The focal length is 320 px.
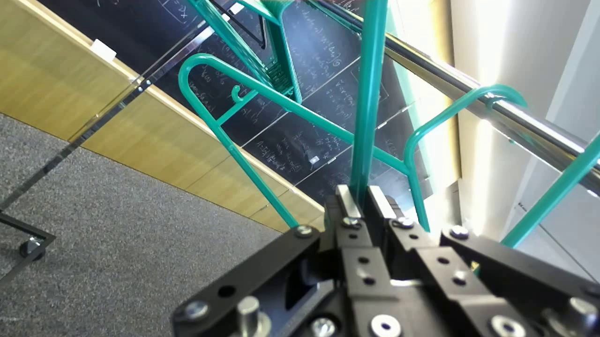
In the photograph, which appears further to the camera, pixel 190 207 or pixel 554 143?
pixel 190 207

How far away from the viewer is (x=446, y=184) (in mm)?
5852

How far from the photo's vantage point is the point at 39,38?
1.631 meters

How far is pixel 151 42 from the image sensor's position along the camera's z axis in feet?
6.183

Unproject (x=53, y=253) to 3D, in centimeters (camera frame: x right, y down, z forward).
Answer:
(-119.5, 42.6, 158.7)

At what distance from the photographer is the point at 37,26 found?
158.8cm

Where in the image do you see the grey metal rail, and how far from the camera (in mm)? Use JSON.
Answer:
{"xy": [436, 71], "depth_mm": 346}

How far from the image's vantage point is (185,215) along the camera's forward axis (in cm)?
279.3

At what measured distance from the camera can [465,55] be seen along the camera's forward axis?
293.9 cm

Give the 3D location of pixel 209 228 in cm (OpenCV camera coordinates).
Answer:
(-79.9, 56.1, 298.3)

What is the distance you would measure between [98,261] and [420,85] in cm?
314.6

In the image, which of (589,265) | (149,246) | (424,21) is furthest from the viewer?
(589,265)

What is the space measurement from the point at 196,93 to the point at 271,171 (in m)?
1.290

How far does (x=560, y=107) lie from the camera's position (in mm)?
2563

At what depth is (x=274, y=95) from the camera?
11.87 inches

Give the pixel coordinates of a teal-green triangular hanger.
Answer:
(368, 107)

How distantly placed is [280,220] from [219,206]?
1.062 metres

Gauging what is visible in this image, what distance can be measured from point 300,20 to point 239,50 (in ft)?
5.515

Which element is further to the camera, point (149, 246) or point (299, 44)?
point (299, 44)
